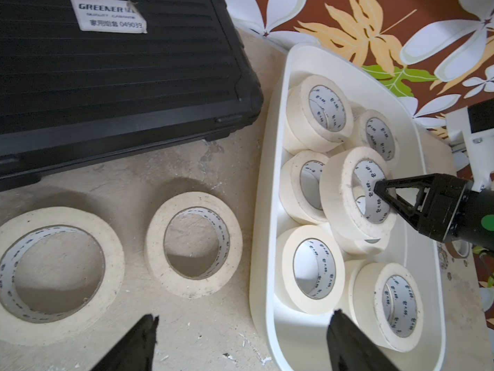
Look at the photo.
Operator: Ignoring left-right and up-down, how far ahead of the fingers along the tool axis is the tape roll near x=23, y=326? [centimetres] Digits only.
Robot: 6.8
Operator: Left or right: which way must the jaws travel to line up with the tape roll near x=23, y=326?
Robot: left
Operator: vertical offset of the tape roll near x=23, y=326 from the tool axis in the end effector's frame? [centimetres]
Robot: 9.4 down
